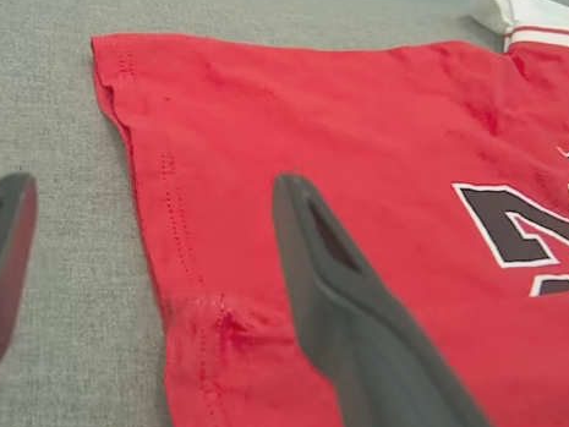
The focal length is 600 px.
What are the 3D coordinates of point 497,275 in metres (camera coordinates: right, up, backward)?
(0.081, -0.024, -0.263)

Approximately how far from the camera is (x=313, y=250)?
0.092 metres

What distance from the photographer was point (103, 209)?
22.2 cm

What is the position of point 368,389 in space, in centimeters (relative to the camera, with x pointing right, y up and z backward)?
(0.9, -2.1, -7.7)

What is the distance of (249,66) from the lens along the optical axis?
30.2cm

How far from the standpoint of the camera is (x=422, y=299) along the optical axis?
24.3 cm

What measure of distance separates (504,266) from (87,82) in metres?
0.196

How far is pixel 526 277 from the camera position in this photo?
0.269 meters

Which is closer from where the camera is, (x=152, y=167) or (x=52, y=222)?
(x=52, y=222)

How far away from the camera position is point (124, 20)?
31.8cm

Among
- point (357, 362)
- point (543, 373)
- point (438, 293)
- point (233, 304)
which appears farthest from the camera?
point (438, 293)

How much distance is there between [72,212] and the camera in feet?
0.712

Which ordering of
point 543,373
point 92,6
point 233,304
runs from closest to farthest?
point 233,304 < point 543,373 < point 92,6

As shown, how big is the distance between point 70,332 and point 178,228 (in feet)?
0.190

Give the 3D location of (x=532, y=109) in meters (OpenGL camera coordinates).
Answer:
(0.131, 0.057, -0.356)

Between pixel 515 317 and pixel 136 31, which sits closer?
pixel 515 317

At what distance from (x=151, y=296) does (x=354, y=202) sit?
0.328 ft

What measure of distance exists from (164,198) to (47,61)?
10.5 cm

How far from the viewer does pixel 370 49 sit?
37.0cm

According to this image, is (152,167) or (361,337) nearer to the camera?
(361,337)

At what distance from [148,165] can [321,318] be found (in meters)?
0.165

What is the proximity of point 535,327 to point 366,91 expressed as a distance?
0.142 meters

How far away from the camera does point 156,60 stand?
0.920ft
